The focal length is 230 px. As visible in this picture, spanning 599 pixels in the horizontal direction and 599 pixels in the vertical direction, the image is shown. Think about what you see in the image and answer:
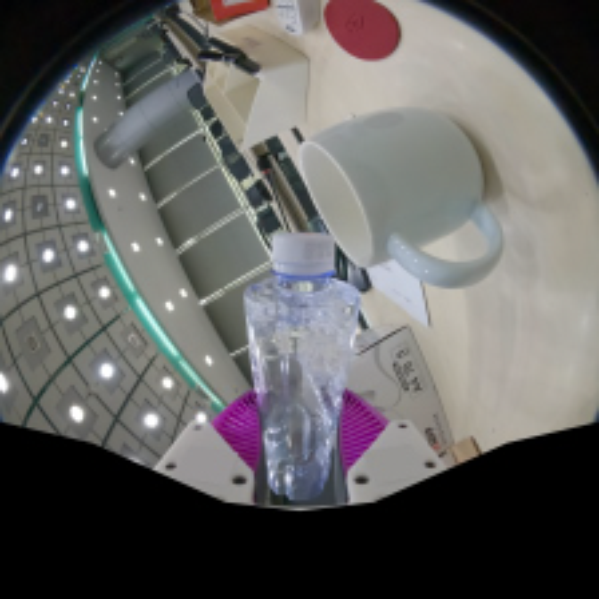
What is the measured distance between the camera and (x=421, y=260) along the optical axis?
0.089 metres

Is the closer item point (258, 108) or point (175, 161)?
point (258, 108)

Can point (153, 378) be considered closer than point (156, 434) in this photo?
No

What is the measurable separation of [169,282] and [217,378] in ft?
6.947

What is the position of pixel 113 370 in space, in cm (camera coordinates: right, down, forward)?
(-204.0, 78.5, 181.2)

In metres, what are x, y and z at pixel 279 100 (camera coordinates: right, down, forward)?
(-0.029, -0.264, 0.224)

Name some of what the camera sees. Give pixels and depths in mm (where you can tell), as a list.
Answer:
- large white mug [397,188]: 86 mm
- pale blue cap [308,255]
- white table [509,375]
- lit ceiling grid [68,268]
- handle [461,260]
- clear plastic water bottle [300,362]

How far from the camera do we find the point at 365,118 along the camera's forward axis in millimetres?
92

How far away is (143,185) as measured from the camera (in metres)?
4.290

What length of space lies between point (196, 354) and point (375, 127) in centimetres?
435.8

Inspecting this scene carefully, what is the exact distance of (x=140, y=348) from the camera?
2499 millimetres

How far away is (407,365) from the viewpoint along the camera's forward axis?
1.245 feet

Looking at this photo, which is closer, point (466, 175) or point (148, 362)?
point (466, 175)

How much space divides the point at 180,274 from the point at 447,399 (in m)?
5.359

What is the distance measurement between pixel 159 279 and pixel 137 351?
1.761m

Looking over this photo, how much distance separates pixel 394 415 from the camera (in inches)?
14.50

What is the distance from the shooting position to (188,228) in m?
4.927

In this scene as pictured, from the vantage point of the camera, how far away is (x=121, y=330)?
2279 millimetres
